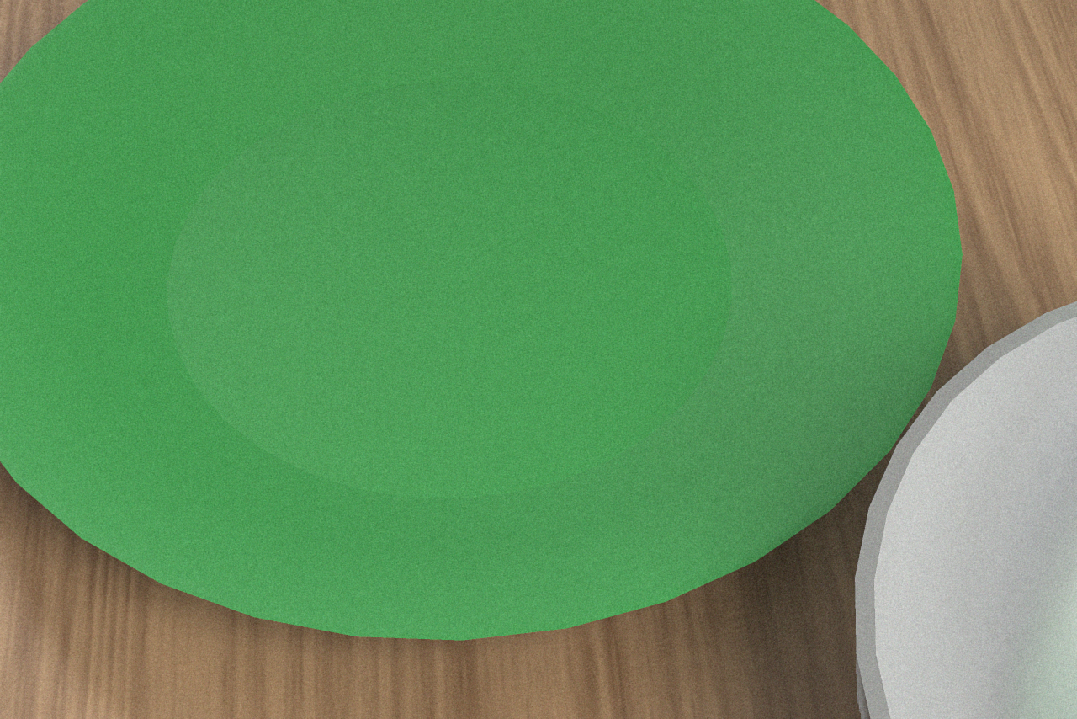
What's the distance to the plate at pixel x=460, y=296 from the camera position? 0.434 meters
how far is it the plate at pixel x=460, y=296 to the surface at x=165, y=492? 0.082 meters
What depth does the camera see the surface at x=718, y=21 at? 0.472 meters
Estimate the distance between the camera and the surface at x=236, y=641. 0.383 meters
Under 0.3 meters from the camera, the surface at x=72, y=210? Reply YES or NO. NO
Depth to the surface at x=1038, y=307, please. 0.439 meters
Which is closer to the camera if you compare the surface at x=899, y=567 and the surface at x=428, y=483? the surface at x=899, y=567
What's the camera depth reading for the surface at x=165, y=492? 0.387 meters
